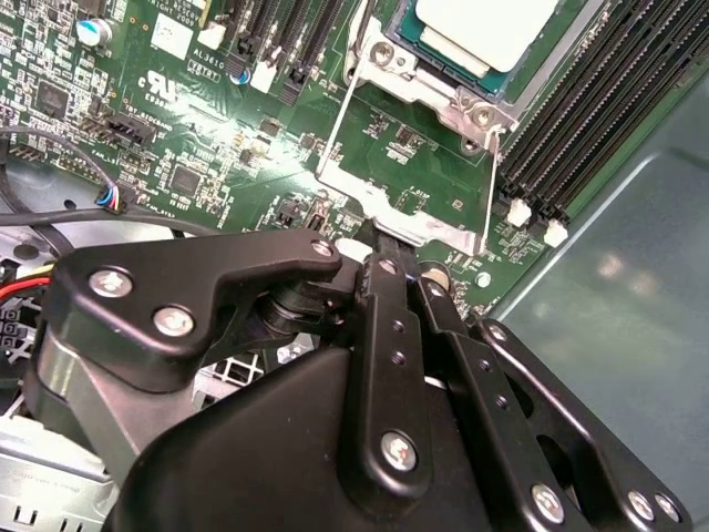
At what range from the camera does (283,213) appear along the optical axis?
0.200 m

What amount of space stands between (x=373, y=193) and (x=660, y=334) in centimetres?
11.5

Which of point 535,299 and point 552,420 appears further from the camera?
point 535,299

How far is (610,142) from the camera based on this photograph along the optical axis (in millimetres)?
180

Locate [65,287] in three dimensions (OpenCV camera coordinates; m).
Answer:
(-0.043, 0.004, 0.065)

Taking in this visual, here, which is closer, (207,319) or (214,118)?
(207,319)

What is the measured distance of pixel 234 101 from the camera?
0.175m

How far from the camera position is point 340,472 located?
0.203ft

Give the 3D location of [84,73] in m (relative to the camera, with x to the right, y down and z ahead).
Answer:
(-0.105, -0.074, 0.170)

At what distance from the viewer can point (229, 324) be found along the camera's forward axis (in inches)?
3.82

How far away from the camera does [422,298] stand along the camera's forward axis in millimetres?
123

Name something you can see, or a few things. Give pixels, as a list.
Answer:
- cpu cover (393,216)

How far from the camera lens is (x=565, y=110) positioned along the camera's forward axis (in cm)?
17.4

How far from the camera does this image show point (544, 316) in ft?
0.647

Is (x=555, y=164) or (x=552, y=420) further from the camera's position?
(x=555, y=164)

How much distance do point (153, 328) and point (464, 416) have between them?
0.190 ft

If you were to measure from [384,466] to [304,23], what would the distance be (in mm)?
153

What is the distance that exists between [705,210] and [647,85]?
0.055 m
